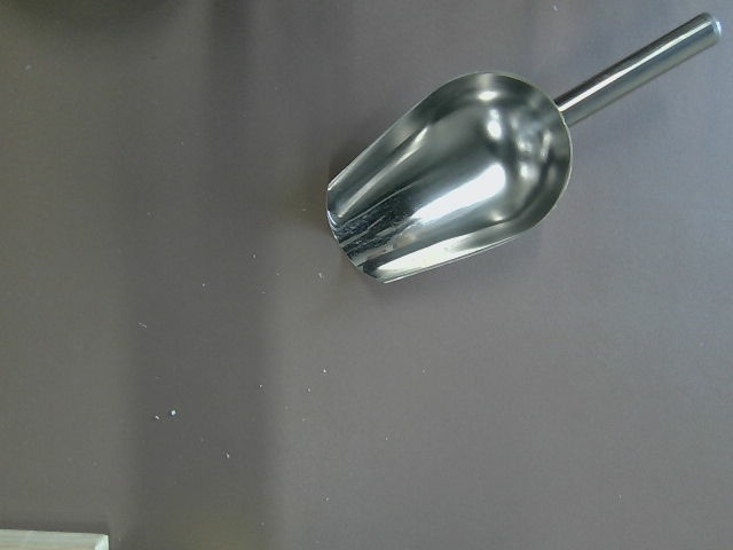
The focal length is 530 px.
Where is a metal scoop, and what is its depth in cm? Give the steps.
Position in the image: (459, 172)
Edges: (481, 72), (566, 184)
Span in the image = sqrt((566 - 481)^2 + (184 - 72)^2) = 141 px
Actual span ≈ 8.1 cm
Depth = focal length * actual span / span in the image = 530 * 8.1 / 141 = 30.4 cm
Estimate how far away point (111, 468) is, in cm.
34.7
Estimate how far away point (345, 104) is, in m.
0.336
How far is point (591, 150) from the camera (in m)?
0.342
